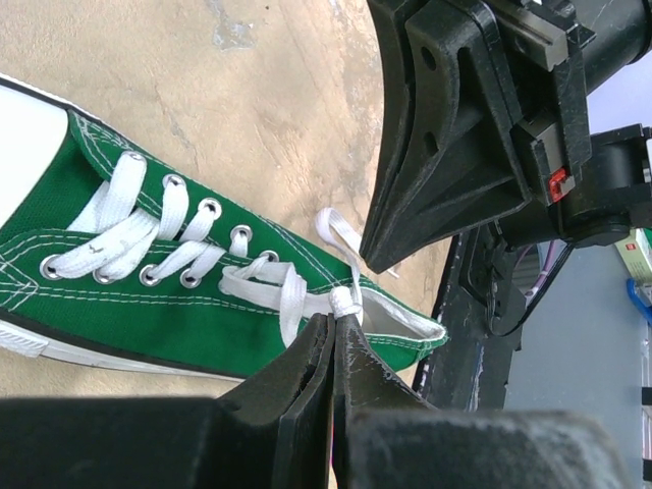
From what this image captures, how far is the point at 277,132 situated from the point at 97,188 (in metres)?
0.137

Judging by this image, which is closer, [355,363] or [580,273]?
[355,363]

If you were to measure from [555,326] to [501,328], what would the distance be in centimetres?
13.4

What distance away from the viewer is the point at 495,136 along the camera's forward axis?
0.513 feet

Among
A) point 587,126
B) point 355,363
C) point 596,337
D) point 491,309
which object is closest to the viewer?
point 355,363

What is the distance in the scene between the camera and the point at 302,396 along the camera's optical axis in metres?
0.078

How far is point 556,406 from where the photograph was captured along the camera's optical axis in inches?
17.99

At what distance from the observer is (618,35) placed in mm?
137

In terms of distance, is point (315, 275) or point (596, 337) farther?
point (596, 337)

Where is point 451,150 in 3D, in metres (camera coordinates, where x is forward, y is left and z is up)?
(0.167, -0.049, 0.037)

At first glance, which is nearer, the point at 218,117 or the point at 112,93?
the point at 112,93

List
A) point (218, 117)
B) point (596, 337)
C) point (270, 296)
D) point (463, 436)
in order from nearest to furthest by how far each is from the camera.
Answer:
1. point (463, 436)
2. point (270, 296)
3. point (218, 117)
4. point (596, 337)

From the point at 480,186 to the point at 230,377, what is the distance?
14.3 centimetres

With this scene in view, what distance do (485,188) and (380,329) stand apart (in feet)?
0.310

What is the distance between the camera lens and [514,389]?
0.408 m

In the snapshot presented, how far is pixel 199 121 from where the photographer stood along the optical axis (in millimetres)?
252

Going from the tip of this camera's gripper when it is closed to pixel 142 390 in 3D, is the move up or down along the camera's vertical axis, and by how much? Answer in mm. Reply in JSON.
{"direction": "down", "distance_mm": 41}

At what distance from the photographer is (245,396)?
78mm

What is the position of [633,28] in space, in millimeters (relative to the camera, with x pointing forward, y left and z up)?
(137, -102, 72)

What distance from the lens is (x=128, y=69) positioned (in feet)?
0.757

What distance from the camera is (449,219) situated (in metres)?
0.202

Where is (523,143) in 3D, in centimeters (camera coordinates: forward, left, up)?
(15.1, -7.0, 3.6)

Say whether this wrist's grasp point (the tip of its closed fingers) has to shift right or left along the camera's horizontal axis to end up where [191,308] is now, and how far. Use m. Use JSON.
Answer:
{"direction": "left", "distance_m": 0.063}

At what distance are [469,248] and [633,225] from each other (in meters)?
0.134

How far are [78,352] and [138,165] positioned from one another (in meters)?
0.075

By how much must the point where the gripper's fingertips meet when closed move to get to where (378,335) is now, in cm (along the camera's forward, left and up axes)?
(8.6, -2.5, -2.3)

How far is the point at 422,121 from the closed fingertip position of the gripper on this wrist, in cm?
7.8
